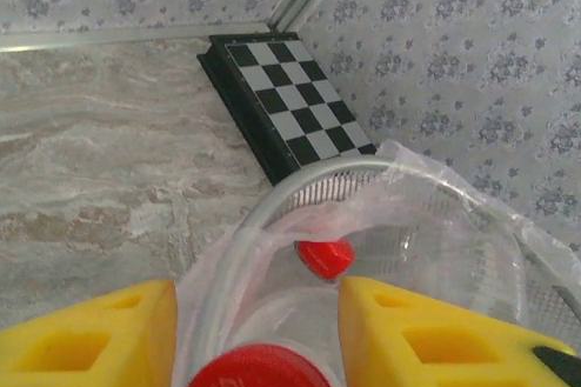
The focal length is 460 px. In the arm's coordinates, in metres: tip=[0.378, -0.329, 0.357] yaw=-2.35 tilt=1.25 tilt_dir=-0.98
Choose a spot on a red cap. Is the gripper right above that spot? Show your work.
Red cap: pixel (262, 377)
Where the gripper would land: below the picture
Gap right in the picture: about 0.001 m
Gap up in the picture: about -0.015 m, after correcting for the viewing angle (in raw pixels, the point is above the landing spot)
Picture right, in the arm's axes = (cos(yaw), sin(yaw)) = (cos(-2.35), sin(-2.35)) = (-0.703, -0.711)
Picture up, in the arm's axes = (-sin(yaw), cos(yaw)) = (0.711, -0.703)
Move = gap right * picture right + gap up * picture up = 0.001 * (-0.703, -0.711) + (-0.015) * (0.711, -0.703) = (-0.011, 0.010) m
Goal = tip + move = (0.378, -0.329) + (-0.011, 0.010) = (0.367, -0.319) m
Length of the move = sqrt((-0.011)^2 + 0.010^2) = 0.015 m
Lined up (within 0.02 m)? 0.015 < 0.02, so yes
